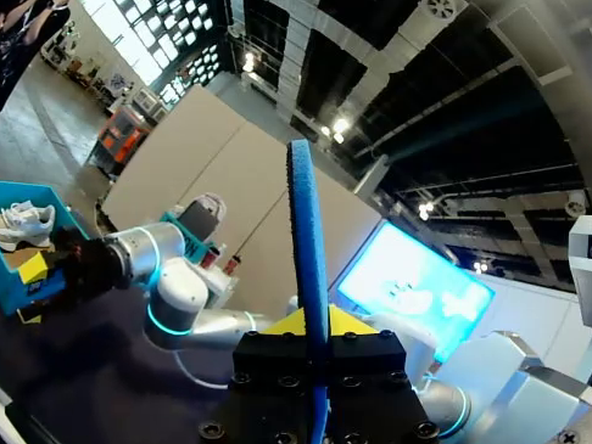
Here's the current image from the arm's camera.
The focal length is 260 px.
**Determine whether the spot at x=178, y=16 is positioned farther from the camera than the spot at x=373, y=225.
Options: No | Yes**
Yes

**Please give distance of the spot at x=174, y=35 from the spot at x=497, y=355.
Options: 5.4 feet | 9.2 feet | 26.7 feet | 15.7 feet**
26.7 feet

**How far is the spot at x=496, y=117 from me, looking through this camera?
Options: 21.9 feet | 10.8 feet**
10.8 feet

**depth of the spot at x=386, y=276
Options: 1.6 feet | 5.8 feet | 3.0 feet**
5.8 feet

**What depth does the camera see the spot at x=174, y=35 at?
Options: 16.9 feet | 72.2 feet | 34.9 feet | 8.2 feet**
16.9 feet

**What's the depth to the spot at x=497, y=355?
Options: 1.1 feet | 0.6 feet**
1.1 feet

